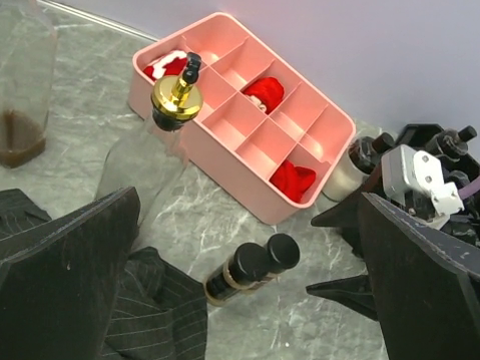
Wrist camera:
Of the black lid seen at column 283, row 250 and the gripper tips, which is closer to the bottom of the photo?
The black lid seen at column 283, row 250.
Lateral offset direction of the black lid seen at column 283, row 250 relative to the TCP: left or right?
Right.
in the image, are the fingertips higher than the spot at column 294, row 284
Yes.
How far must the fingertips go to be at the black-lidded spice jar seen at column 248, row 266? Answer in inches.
10.4 in.
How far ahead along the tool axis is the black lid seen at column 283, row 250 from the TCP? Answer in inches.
4.3 in.
